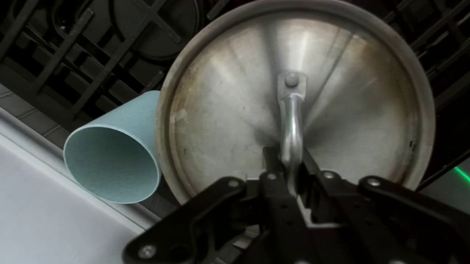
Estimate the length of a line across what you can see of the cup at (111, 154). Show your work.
Real size: about 9.0 cm
Endpoints: (110, 110), (113, 202)
Apparent size = sqrt((113 - 110)^2 + (202 - 110)^2) = 92 px
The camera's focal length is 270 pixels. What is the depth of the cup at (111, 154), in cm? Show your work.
Depth = focal length * real size / apparent size = 270 * 9.0 / 92 = 26.4 cm
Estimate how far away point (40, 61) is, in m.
0.352
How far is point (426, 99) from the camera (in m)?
0.165
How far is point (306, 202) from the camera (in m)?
0.142
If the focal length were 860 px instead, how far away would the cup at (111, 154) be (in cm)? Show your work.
Depth = focal length * real size / apparent size = 860 * 9.0 / 92 = 84.1 cm
